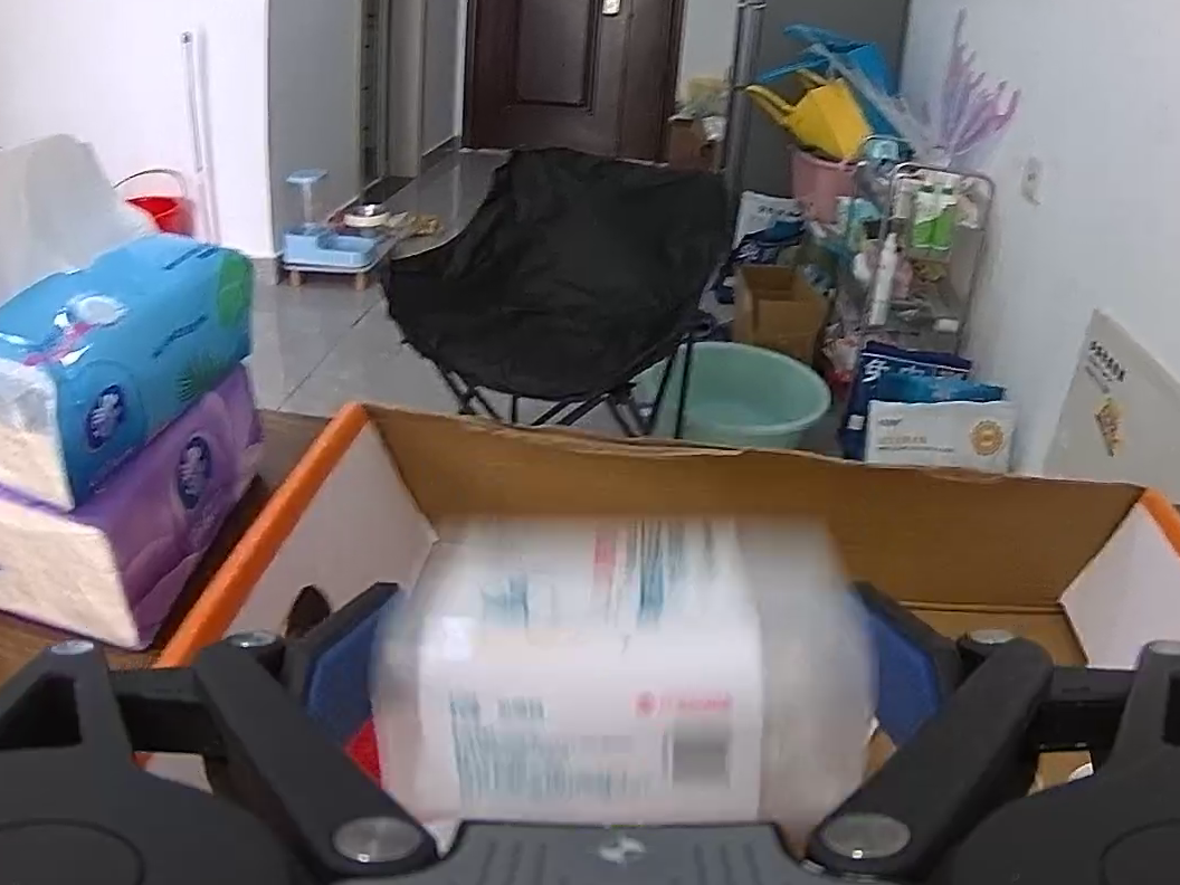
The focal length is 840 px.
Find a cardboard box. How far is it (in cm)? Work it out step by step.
Position in the image: (781, 313)
Edges: (736, 296), (824, 324)
Apparent size = sqrt((824 - 736)^2 + (324 - 296)^2) = 92 px
Real size: about 23.7 cm
Depth = focal length * real size / apparent size = 840 * 23.7 / 92 = 216.4 cm
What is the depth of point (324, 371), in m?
2.08
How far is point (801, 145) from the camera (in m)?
2.48
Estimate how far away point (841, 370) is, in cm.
190.5
